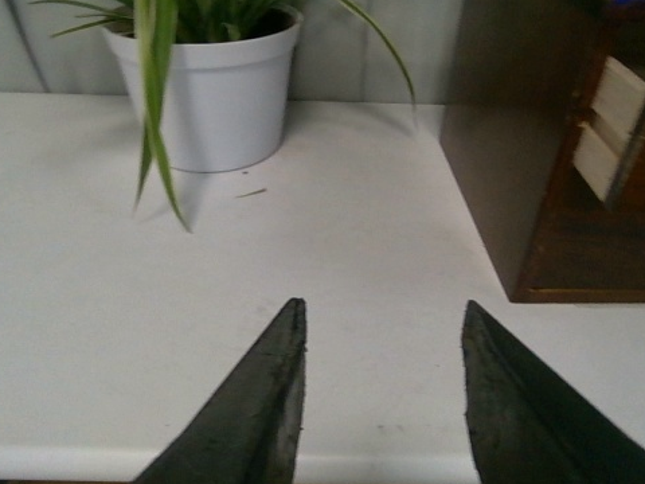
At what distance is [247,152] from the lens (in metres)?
0.52

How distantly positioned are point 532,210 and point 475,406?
281mm

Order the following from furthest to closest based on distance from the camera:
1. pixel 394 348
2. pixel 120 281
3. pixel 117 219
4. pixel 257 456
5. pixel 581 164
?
pixel 117 219, pixel 120 281, pixel 394 348, pixel 581 164, pixel 257 456

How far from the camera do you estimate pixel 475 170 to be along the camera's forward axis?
1.515 ft

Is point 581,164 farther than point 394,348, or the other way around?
point 394,348

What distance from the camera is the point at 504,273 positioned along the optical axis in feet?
1.28

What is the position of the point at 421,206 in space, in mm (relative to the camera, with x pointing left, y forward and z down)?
(-89, 483, -33)

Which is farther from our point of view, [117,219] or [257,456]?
[117,219]

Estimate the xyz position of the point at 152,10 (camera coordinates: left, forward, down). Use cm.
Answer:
(12.6, 38.8, -17.1)

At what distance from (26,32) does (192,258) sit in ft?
1.32

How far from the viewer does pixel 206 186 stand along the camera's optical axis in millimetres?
500

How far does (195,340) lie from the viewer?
0.35 m

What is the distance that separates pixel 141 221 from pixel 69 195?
84mm

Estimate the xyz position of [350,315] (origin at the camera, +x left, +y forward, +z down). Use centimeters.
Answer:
(-1.9, 37.1, 5.0)

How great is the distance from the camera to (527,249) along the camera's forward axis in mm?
354

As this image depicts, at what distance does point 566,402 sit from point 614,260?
12.92 inches

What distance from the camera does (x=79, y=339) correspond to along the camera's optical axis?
1.146 ft

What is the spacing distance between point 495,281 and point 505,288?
1.4cm

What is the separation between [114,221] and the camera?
0.45 m

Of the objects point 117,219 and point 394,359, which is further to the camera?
point 117,219

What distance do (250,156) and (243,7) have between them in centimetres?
13.8

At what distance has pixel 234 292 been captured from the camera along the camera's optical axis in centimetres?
38.7

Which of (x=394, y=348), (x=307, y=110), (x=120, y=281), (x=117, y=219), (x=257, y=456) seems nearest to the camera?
(x=257, y=456)
